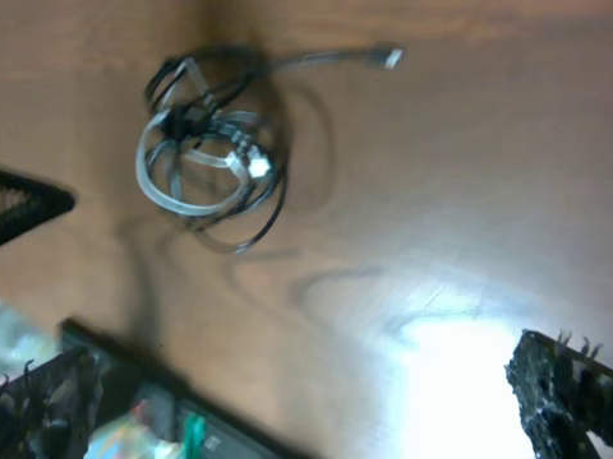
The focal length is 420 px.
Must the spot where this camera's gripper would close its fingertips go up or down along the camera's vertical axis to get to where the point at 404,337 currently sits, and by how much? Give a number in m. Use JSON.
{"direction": "down", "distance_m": 0.052}

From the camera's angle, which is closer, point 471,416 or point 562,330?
point 562,330

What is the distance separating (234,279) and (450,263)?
22.6 cm

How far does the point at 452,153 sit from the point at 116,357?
491mm

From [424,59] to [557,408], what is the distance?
0.277 meters

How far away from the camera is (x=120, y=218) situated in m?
0.551

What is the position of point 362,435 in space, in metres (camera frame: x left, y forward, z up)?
(-0.049, 0.366, -0.182)

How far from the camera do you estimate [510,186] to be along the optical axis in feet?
0.923

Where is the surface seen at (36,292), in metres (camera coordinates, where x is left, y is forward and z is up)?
(0.489, 0.730, -0.114)

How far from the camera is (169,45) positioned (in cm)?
46.2

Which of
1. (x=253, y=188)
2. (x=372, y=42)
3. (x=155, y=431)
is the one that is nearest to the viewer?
(x=372, y=42)

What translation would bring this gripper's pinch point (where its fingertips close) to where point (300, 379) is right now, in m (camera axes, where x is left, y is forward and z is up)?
(0.003, 0.305, -0.110)

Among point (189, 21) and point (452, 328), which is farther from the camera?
point (189, 21)

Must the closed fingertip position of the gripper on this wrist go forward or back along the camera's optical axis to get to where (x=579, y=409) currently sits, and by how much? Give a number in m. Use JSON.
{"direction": "back", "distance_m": 0.019}

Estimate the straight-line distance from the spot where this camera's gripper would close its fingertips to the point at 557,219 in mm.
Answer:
241

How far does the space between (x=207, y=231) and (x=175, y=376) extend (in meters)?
0.200

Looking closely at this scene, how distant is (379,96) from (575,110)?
0.132 meters

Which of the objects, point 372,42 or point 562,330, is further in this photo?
point 372,42

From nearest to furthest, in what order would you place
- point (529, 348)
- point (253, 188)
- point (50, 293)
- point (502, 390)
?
point (529, 348) → point (502, 390) → point (253, 188) → point (50, 293)

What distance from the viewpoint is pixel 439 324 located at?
318 millimetres

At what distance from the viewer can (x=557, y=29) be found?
25.8cm

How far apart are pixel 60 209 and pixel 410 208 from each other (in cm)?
25.8

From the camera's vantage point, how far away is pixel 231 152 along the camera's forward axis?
1.370ft

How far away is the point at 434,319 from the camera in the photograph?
319mm

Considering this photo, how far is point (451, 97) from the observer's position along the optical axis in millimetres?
297

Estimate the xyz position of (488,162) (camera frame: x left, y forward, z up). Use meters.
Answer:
(-0.125, 0.287, 0.046)

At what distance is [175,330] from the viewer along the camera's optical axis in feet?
1.661
